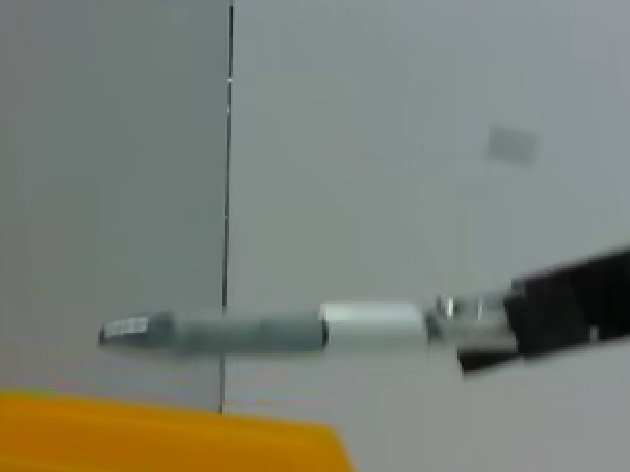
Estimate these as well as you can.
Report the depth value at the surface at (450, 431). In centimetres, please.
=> 84.1cm.
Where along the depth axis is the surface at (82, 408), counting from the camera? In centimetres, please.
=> 59.4cm.
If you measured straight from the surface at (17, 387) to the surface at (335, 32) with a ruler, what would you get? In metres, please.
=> 0.344m.
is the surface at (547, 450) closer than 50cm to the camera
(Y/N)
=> N.
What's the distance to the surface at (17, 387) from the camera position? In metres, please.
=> 0.668m.
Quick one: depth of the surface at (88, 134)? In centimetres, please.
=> 72.7cm.
